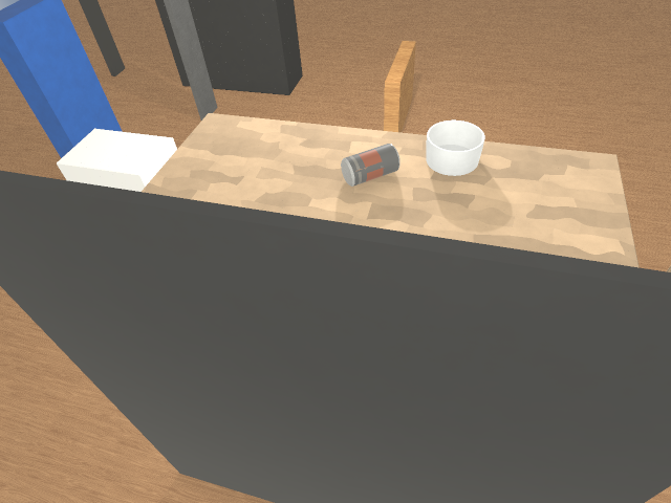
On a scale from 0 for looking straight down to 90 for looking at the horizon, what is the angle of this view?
43 deg
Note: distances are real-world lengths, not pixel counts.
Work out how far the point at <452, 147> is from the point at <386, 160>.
20.6 centimetres
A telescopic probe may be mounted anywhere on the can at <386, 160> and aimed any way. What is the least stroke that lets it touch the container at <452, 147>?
7.4 centimetres
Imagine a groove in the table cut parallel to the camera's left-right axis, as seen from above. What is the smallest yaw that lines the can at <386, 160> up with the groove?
25 deg
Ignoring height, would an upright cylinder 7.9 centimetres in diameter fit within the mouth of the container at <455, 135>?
Yes
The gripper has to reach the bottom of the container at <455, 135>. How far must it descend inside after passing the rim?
6.4 centimetres
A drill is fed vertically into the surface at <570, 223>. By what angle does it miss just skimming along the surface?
90 deg
